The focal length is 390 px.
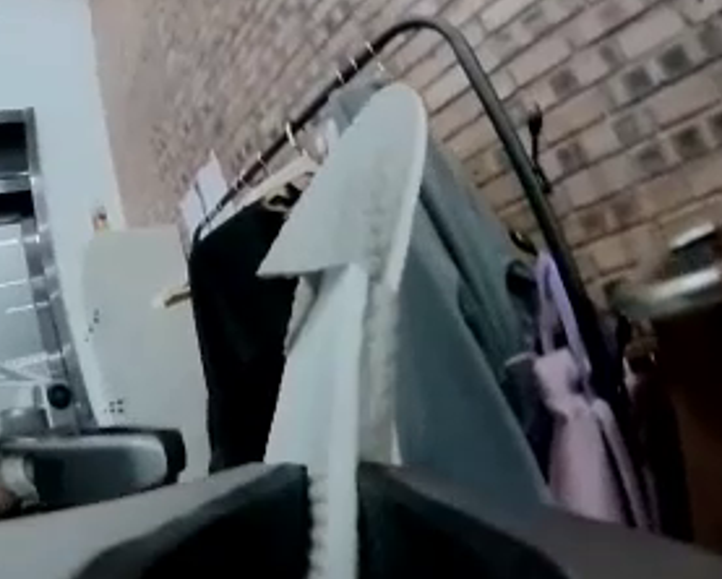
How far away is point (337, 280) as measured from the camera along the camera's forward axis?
0.14m

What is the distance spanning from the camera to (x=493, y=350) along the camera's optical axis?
1.451ft

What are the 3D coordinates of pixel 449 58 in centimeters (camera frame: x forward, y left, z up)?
(73.7, -18.9, 47.5)

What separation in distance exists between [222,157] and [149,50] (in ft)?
3.49

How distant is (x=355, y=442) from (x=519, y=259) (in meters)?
0.68

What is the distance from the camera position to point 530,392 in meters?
0.42

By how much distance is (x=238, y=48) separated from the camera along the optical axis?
1220 mm

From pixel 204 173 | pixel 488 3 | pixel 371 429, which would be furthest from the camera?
pixel 204 173

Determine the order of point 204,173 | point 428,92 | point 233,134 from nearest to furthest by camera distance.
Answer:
point 428,92, point 233,134, point 204,173

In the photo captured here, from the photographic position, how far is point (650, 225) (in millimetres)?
570

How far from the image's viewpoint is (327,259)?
0.14 m

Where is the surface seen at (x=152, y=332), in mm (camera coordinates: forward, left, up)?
(1679, 961, -206)

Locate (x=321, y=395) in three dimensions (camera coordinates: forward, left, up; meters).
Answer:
(0.116, 0.012, -0.032)

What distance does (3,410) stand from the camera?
18.3 centimetres

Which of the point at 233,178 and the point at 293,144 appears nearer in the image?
the point at 293,144

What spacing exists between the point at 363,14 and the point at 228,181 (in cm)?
82.1

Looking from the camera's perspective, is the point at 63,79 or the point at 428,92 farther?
the point at 63,79

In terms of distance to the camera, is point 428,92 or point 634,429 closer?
point 634,429

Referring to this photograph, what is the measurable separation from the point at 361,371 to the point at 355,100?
0.40 m

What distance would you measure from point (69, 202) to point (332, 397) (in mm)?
3069

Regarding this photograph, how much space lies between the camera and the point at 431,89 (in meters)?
0.79

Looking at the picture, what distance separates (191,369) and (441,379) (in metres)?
1.66

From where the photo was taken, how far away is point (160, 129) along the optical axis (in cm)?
181.2
